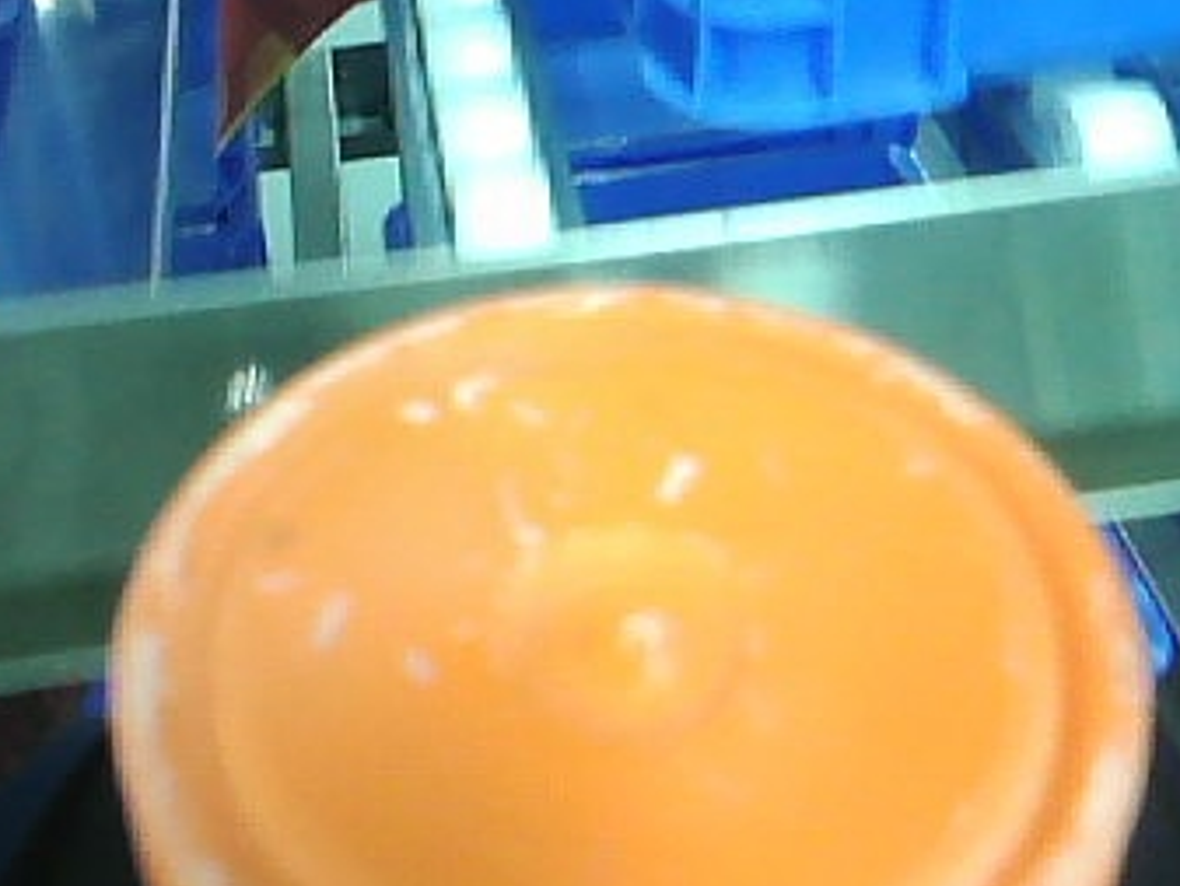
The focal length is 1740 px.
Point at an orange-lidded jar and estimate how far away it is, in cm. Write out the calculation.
Location: (628, 656)
Endpoints: (117, 766), (1146, 766)
Span in pixels = 1146 - 117 = 1029 px
Actual span ~ 4.8 cm
Distance = focal length * actual span / span in pixels = 1740 * 4.8 / 1029 = 8.1 cm
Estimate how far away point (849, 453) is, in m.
0.09
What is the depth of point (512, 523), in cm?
8.8
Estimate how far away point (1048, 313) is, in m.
0.36
